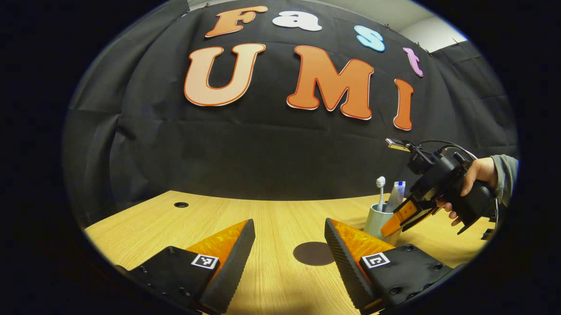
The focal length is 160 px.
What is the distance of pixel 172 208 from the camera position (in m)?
0.407

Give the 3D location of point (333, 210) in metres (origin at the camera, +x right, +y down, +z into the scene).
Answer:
(0.209, 0.239, 0.547)

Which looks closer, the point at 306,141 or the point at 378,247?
the point at 378,247

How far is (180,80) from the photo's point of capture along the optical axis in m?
0.458

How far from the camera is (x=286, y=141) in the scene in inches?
21.95

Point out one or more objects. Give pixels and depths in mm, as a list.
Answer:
- coaster [313,253]: 285 mm
- cup [378,220]: 264 mm

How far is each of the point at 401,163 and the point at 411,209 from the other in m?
0.612

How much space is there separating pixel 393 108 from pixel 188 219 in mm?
998

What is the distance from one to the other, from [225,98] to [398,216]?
2.103 ft

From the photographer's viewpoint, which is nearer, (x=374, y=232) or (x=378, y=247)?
(x=378, y=247)

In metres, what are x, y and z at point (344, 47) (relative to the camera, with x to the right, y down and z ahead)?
(0.281, -0.571, 0.476)

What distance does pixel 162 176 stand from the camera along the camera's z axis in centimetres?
50.4

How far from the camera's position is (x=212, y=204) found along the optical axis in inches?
19.91

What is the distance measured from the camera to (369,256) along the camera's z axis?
0.205 feet

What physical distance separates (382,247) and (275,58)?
654 mm

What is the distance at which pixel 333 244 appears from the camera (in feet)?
0.340

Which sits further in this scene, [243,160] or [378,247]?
[243,160]

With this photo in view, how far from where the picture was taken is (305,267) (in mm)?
238
